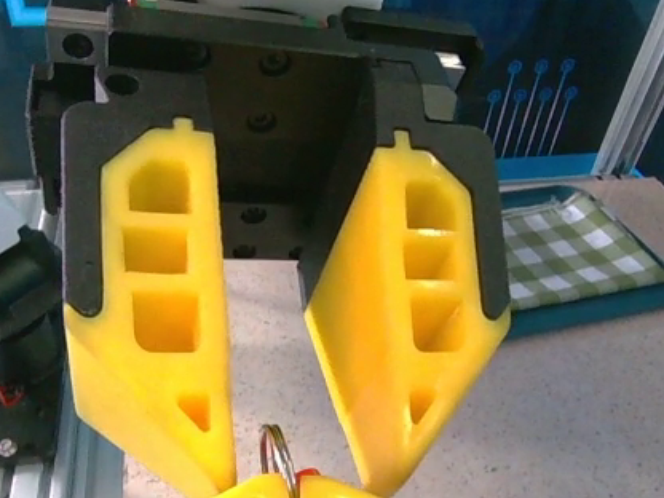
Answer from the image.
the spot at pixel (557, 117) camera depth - 892 mm
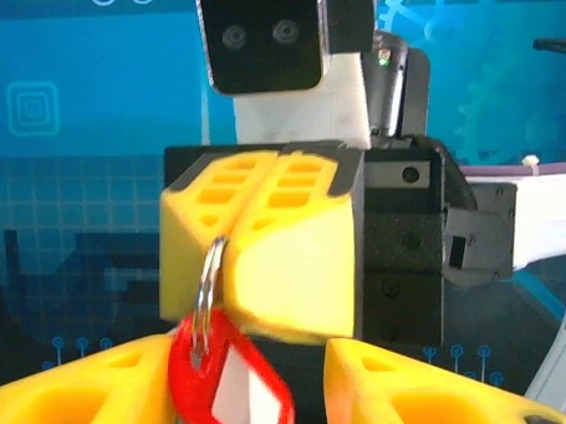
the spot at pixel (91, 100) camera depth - 640 mm
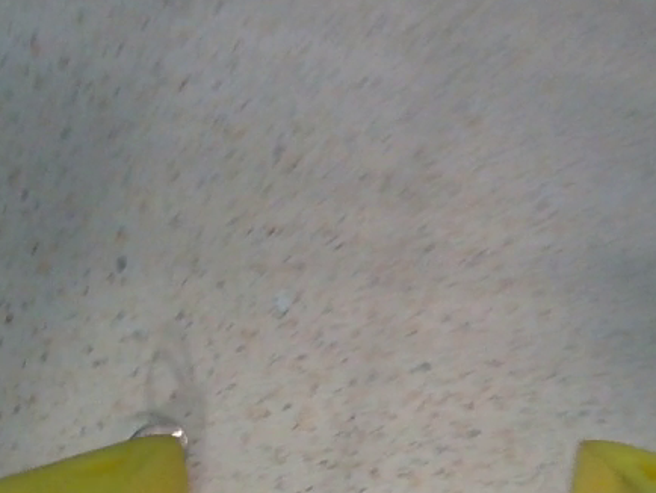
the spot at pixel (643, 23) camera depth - 415 mm
